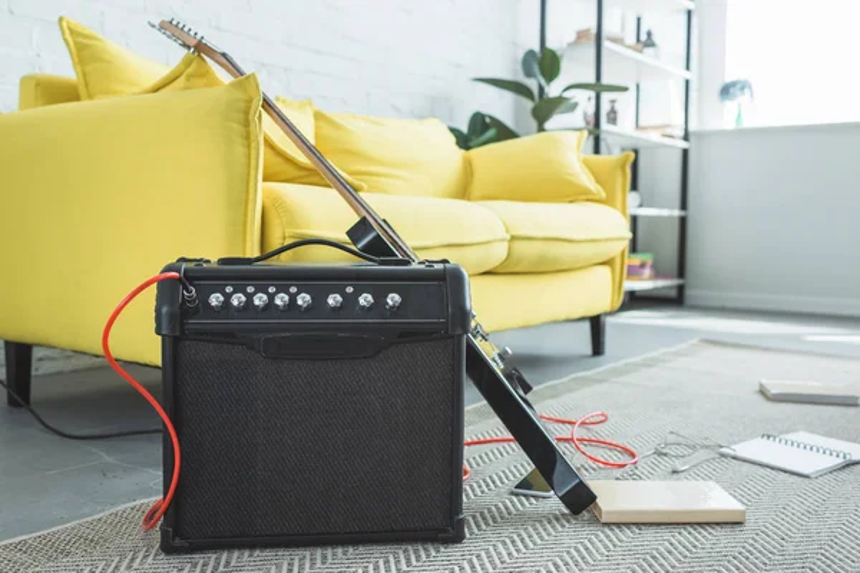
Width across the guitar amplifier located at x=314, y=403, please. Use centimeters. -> That'd be about 38.0 centimeters.
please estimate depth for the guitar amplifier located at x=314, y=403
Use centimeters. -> Approximately 171.9 centimeters.
